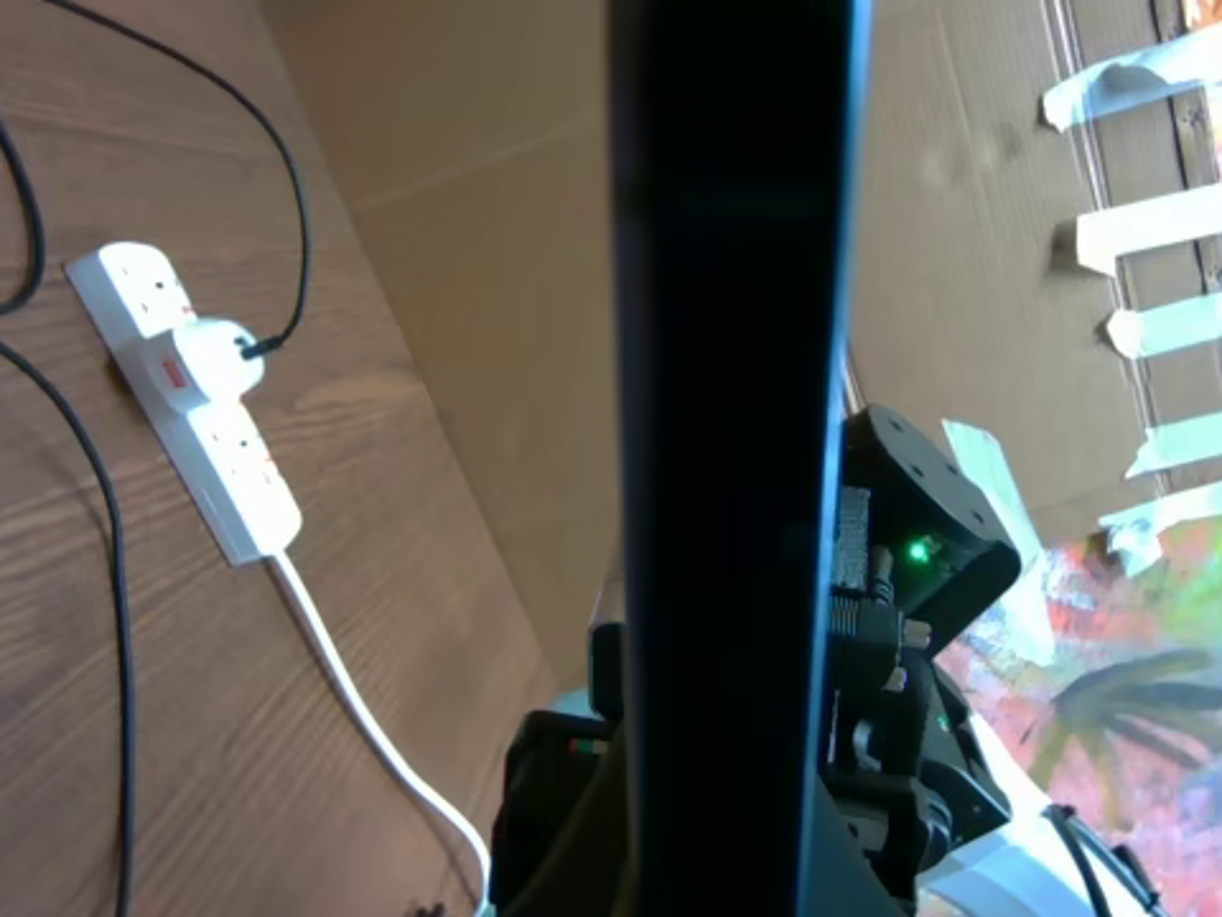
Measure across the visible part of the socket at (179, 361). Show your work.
Physical size ≈ 20.6 cm
Endpoints: (114, 245), (283, 547)
Apparent size = √((283 - 114)² + (547 - 245)²) = 346 px
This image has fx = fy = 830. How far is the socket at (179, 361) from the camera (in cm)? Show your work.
Depth = focal length · physical size / apparent size = 830 · 20.6 / 346 = 49.4 cm
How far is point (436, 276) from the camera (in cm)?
87.7
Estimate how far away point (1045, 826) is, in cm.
31.8
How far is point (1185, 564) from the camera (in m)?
0.980
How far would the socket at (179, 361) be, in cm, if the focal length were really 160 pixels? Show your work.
Depth = focal length · physical size / apparent size = 160 · 20.6 / 346 = 9.5 cm
